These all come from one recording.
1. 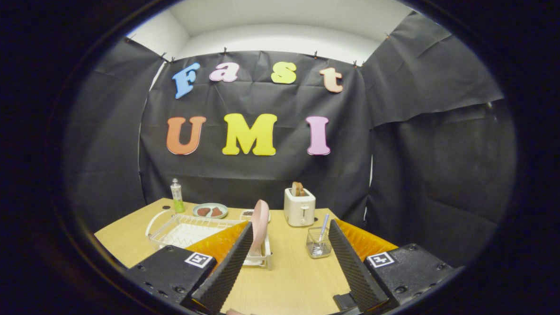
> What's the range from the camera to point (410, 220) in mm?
534
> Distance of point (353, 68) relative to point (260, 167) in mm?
1272
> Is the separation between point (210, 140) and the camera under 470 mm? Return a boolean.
false
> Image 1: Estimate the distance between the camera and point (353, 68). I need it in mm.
1031
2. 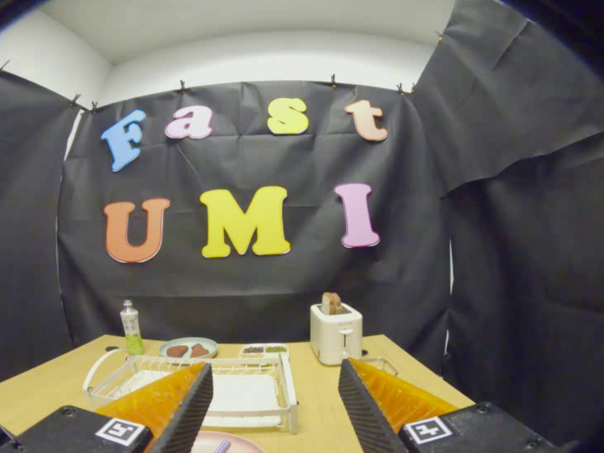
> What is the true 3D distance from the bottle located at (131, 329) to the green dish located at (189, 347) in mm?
212
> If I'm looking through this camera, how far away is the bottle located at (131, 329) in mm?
653
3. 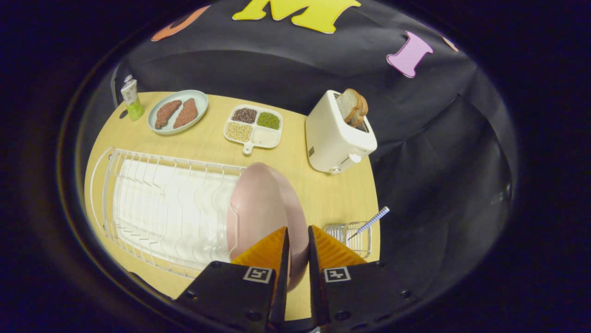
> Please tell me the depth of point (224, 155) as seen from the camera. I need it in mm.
342
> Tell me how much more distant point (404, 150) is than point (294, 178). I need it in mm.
324
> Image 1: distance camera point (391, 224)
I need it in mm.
680
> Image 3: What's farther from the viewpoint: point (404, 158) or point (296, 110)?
point (404, 158)
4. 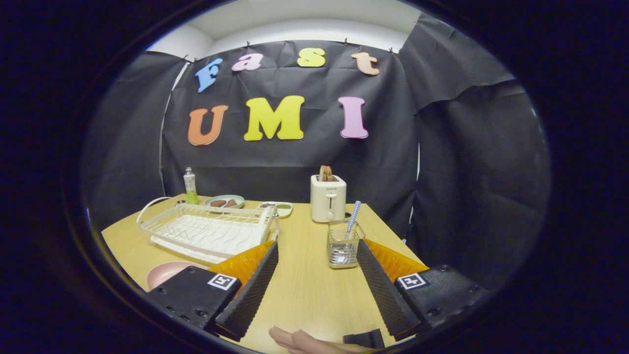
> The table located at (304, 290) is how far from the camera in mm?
230
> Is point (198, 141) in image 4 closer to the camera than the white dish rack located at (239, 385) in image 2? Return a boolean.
false
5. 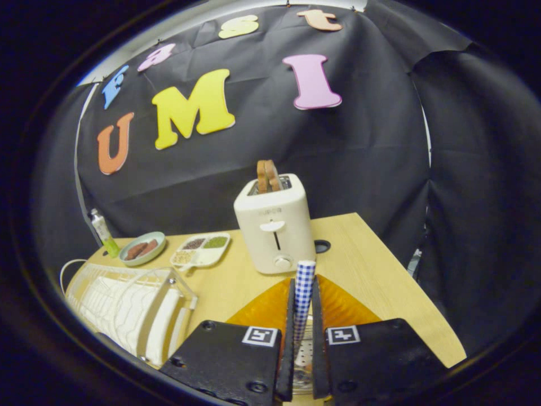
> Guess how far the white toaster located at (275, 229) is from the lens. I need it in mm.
276
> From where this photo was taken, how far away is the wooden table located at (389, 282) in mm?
226
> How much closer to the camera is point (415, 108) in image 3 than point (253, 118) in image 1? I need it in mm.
475
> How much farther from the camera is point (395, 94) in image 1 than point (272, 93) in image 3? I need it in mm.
162
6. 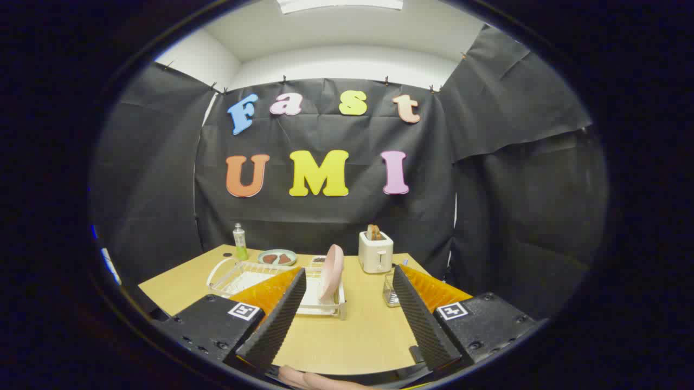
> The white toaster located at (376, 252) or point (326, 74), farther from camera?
point (326, 74)
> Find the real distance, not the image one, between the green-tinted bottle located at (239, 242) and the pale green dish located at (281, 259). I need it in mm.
234
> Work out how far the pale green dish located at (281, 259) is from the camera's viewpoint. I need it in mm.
767
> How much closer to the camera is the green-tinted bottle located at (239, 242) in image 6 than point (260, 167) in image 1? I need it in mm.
265
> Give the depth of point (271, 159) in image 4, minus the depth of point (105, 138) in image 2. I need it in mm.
-166
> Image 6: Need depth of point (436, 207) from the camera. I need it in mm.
1041
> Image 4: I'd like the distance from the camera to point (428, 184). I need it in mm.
755
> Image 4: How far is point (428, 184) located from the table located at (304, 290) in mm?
868
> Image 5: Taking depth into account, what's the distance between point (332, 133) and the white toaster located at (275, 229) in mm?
446
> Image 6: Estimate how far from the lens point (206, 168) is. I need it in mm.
883
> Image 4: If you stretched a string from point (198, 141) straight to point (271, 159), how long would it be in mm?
553
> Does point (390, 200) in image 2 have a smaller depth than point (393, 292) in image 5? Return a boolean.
false
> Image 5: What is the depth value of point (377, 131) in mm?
503
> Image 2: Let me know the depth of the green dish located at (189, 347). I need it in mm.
740
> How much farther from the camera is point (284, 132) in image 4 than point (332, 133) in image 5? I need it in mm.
299
